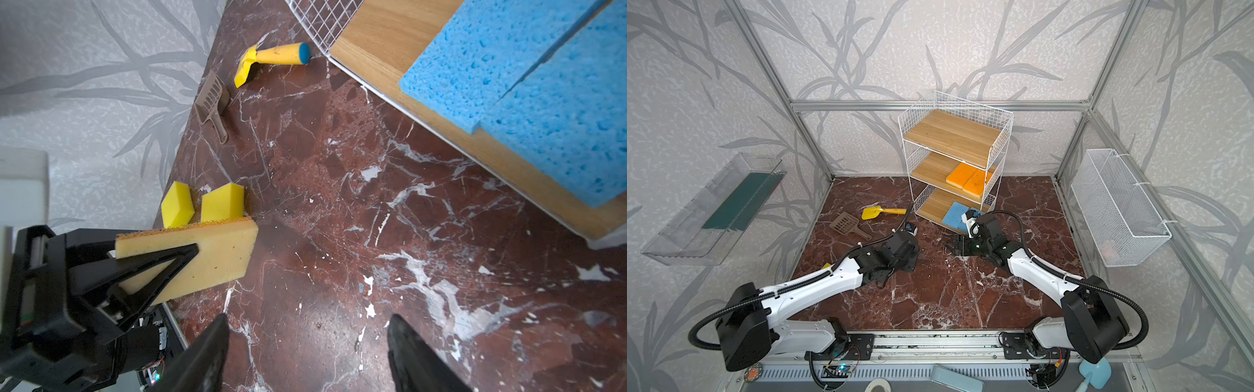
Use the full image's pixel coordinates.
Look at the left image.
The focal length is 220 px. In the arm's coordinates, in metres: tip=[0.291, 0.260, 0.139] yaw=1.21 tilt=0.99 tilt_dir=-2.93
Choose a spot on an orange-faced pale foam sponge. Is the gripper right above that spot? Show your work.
Orange-faced pale foam sponge: pixel (220, 261)
Going straight down, the gripper lands at: (398, 297)
Gap right in the image ≈ -0.146 m
Gap up in the image ≈ 0.029 m
Image right, in the arm's axes = (cos(yaw), sin(yaw)) = (cos(1.21), sin(1.21)) = (0.353, 0.936)
Image up, in the arm's axes = (-sin(yaw), cos(yaw)) = (-0.936, 0.353)
Move = gap right × image right + gap up × image up = -0.146 × (0.353, 0.936) + 0.029 × (-0.936, 0.353) = (-0.079, -0.126) m
Target = tip + move = (0.291, 0.260) + (-0.079, -0.126) = (0.212, 0.134) m
Length of the move = √((-0.079)² + (-0.126)²) = 0.149 m
Lined up (within 0.02 m)? 0.149 ≥ 0.02, so no
